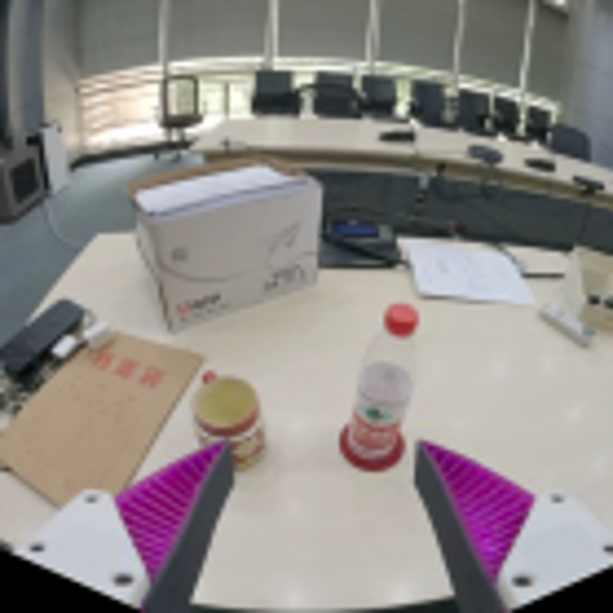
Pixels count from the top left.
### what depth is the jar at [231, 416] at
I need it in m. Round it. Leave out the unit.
0.42

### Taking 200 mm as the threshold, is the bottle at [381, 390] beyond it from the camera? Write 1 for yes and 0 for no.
1

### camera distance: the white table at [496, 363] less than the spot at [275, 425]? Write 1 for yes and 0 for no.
0

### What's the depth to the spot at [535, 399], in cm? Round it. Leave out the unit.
56

